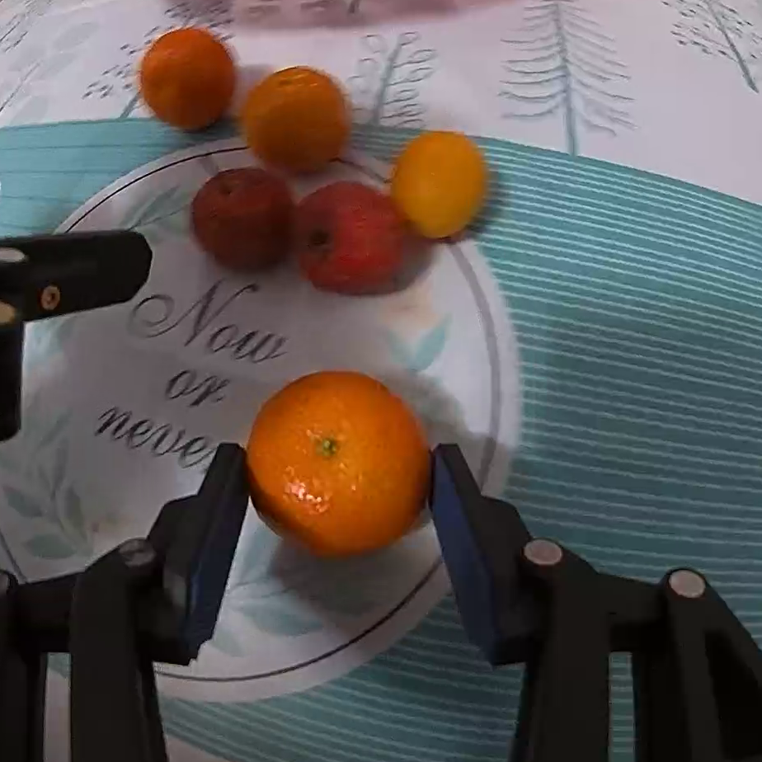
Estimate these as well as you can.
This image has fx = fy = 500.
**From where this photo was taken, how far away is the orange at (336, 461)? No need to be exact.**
Around 4 in.

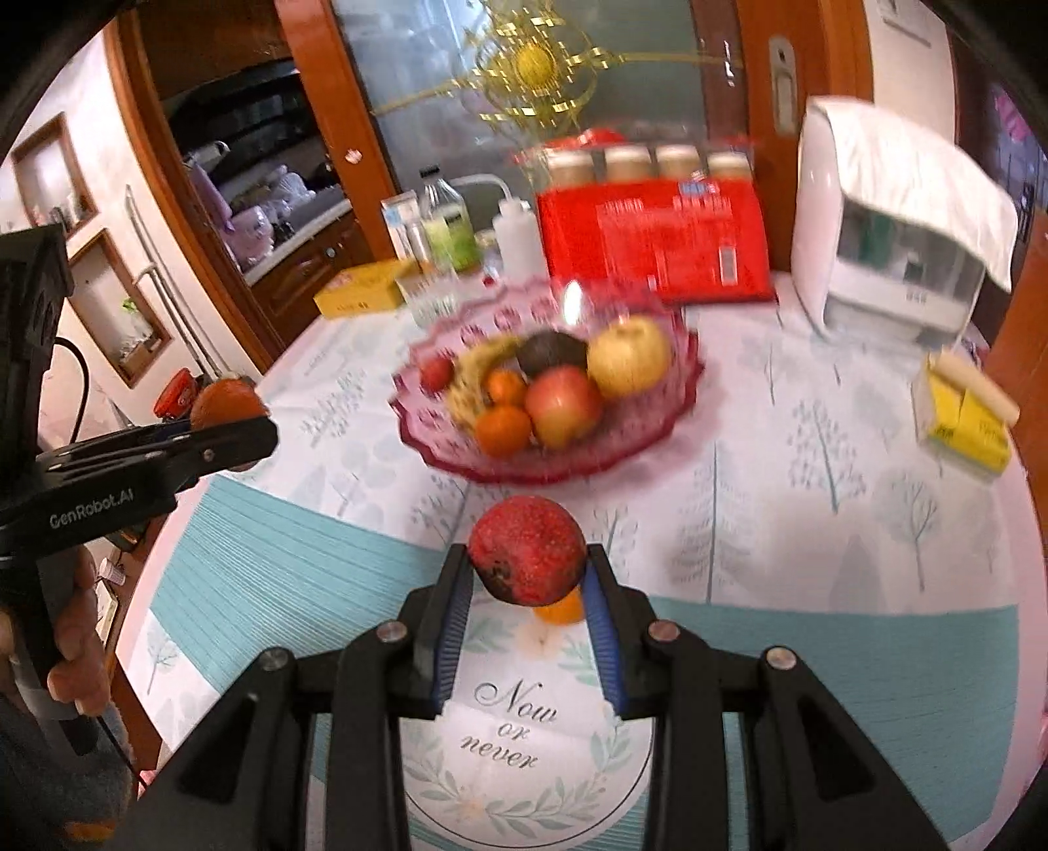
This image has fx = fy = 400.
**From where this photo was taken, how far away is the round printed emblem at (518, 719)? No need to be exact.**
Around 9 in.

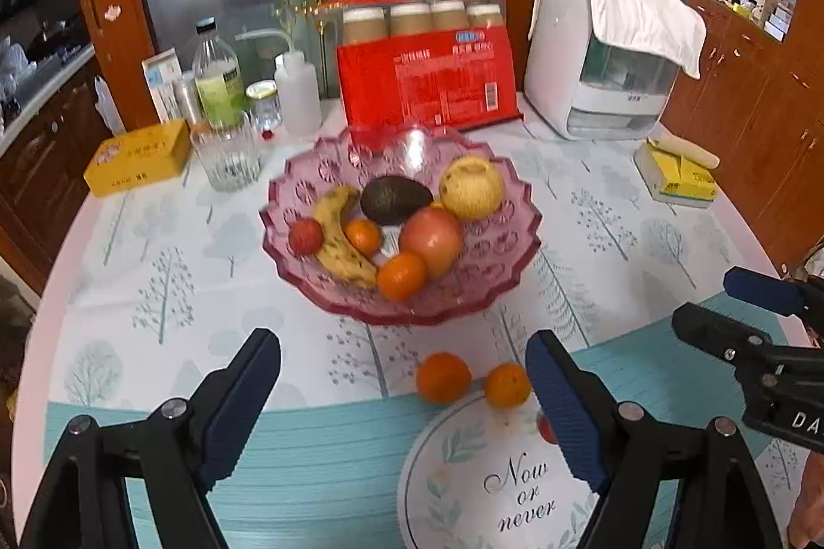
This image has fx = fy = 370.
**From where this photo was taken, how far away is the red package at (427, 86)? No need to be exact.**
Around 18 in.

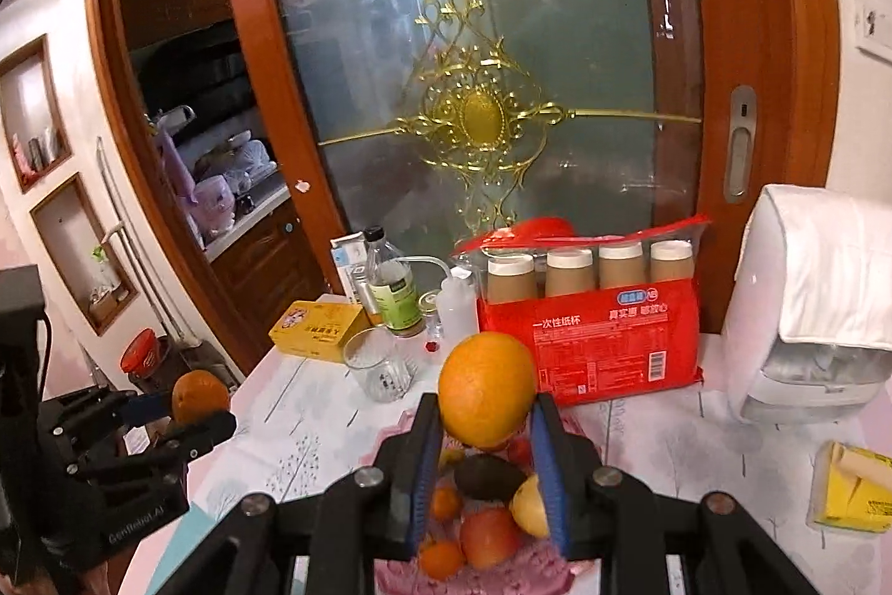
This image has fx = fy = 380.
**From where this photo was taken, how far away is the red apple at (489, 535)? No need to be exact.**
Around 13 in.

